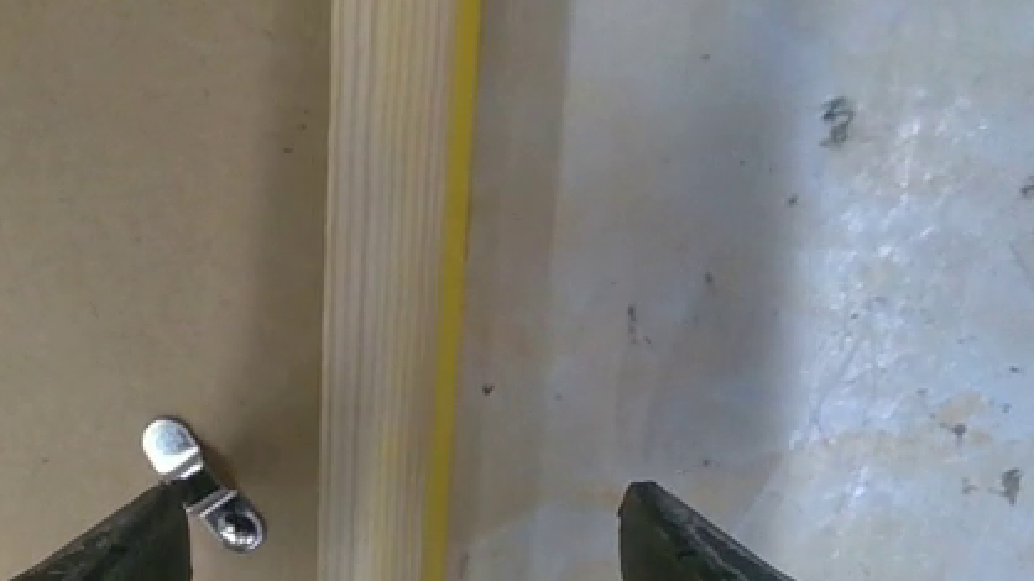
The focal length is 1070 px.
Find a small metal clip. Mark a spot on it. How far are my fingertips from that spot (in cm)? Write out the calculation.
Where the fingertips would meet: at (405, 506), depth ≈ 14.9 cm
Small metal clip: at (218, 505), depth ≈ 16.2 cm
Forward = object depth − fingertip depth = 16.2 − 14.9 = 1.3 cm
Right of the fingertips ≈ -2.9 cm
Down from the fingertips ≈ 0.2 cm
Distance = √(forward² + right² + down²) = √(1.3² + (-2.9)² + 0.2²) = 3.2 cm
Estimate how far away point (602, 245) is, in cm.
14.7
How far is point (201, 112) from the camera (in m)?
0.146
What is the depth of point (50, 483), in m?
0.167
